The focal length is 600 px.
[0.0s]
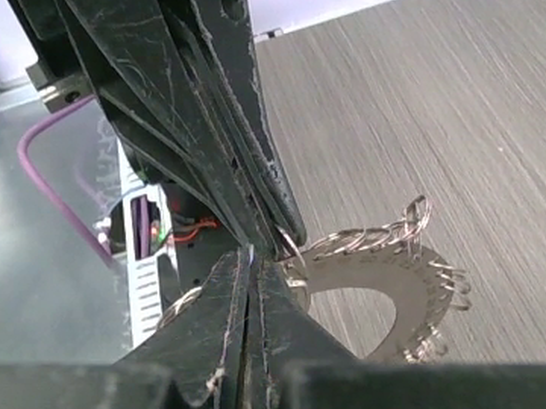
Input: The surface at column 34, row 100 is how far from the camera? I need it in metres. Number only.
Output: 0.727
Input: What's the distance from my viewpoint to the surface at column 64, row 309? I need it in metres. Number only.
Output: 0.522
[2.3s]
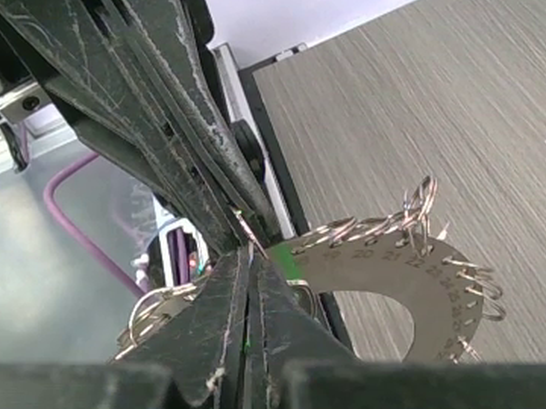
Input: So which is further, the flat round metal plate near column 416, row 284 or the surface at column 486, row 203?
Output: surface at column 486, row 203
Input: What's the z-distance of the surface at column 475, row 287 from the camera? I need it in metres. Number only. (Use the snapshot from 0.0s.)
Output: 0.463
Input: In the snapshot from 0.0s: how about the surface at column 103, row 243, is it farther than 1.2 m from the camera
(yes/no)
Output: No
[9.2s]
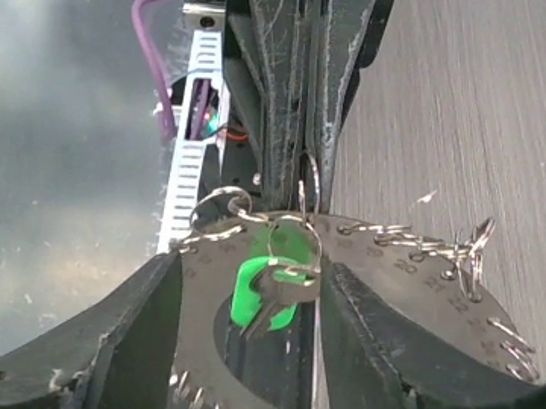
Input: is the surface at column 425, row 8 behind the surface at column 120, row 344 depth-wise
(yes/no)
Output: Yes
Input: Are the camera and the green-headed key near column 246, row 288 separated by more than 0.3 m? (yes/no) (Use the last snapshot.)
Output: No
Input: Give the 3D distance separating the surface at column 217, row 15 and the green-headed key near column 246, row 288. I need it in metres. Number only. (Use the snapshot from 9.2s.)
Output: 0.105
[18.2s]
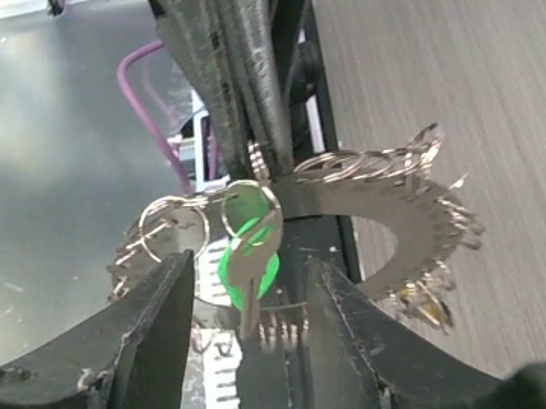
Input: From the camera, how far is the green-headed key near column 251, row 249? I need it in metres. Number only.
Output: 0.172
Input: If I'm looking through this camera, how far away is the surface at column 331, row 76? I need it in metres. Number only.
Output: 0.615
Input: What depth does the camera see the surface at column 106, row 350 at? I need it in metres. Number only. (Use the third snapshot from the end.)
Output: 0.517
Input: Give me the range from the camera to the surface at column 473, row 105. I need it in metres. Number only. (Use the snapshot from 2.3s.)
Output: 0.565
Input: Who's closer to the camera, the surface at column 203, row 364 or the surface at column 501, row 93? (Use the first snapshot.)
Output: surface at column 203, row 364
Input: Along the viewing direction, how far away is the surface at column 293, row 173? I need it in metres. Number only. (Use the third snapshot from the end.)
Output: 0.585
